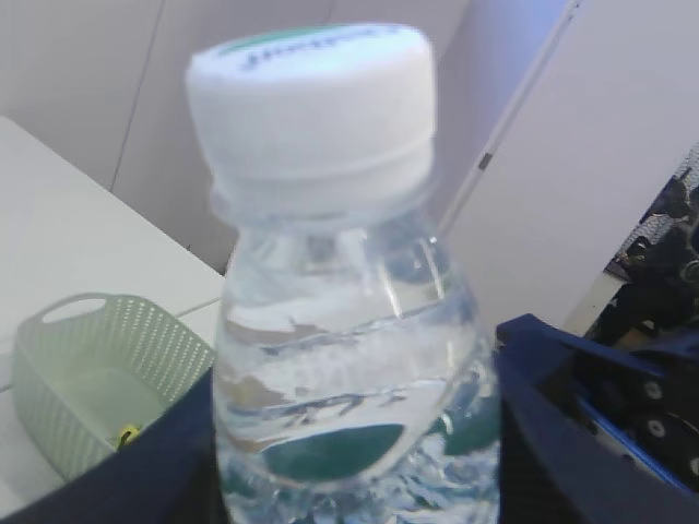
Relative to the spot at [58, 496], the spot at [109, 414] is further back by 19.2 inches.
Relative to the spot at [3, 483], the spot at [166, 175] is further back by 40.8 inches.
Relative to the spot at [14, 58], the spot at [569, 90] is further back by 14.7 inches.
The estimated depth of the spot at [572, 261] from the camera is 57.7 inches.
